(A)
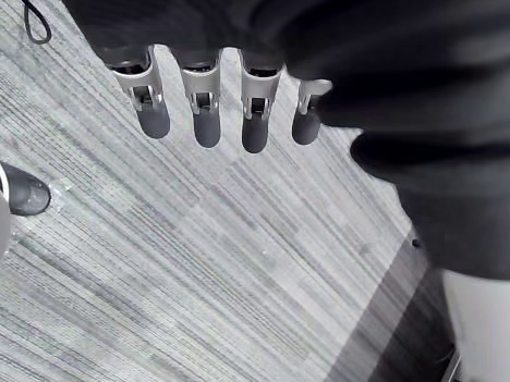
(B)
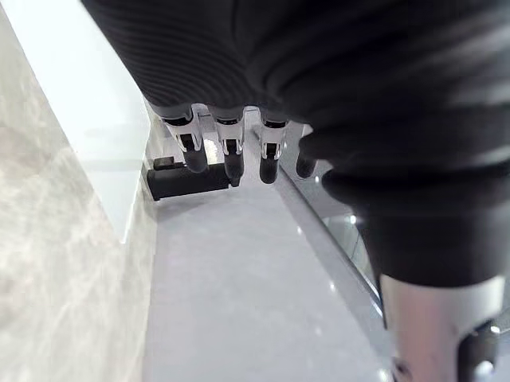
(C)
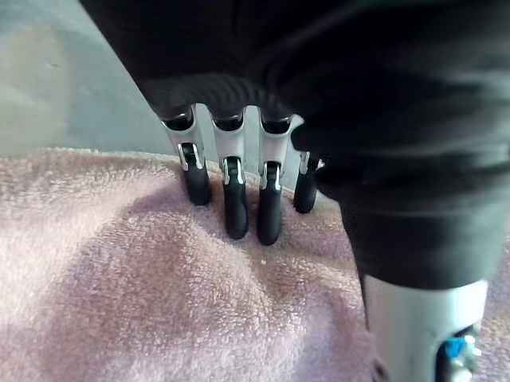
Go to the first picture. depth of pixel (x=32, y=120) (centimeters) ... 49.8
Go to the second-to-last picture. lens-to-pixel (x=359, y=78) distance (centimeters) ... 4.6
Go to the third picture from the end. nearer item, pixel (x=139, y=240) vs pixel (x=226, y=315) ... pixel (x=139, y=240)
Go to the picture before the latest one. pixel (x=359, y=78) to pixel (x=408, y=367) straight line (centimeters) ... 7.2
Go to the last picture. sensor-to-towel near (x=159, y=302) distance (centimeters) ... 9.9
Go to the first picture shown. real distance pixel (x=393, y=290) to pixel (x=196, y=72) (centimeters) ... 98.5
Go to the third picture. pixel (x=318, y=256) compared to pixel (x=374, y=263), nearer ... pixel (x=374, y=263)
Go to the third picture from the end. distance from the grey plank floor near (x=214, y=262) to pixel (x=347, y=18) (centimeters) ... 65.8
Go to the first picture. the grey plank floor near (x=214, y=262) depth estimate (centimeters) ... 67.8
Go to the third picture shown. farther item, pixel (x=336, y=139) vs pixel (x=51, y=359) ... pixel (x=51, y=359)
